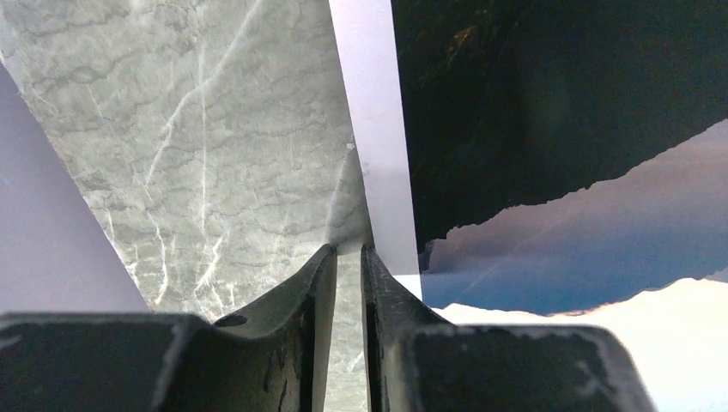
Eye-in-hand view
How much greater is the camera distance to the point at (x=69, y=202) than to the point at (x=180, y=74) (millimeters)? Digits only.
43
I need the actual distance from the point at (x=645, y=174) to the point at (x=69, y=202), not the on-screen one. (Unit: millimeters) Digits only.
226
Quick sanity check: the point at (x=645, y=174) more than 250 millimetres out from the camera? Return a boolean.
false
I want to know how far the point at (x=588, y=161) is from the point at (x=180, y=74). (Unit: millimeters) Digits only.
134
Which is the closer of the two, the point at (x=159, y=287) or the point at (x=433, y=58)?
point at (x=433, y=58)
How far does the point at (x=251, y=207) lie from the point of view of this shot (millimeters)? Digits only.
149
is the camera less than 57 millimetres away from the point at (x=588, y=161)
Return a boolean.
false
